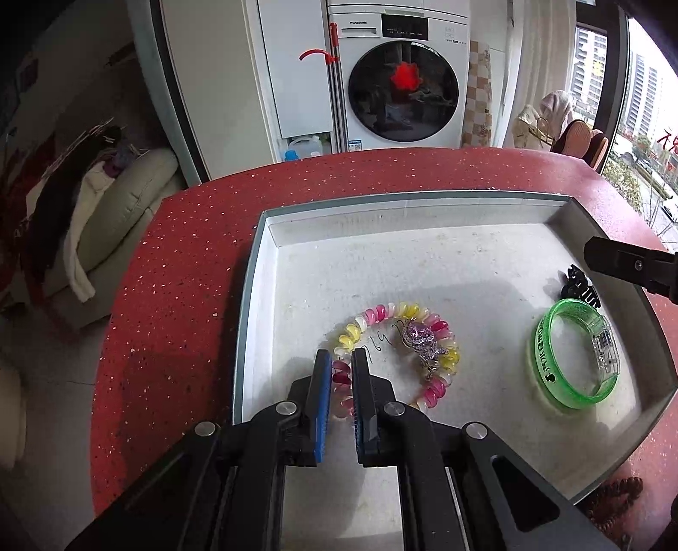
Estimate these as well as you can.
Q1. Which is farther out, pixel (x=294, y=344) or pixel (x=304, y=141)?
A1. pixel (x=304, y=141)

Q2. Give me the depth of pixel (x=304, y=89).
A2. 0.904 m

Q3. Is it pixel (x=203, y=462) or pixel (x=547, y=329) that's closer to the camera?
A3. pixel (x=203, y=462)

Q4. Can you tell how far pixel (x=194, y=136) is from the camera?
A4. 0.720 m

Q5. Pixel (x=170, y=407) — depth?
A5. 0.129 m

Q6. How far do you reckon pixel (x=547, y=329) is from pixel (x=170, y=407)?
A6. 0.239 m

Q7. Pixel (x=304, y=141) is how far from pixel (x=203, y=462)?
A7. 1.260 m

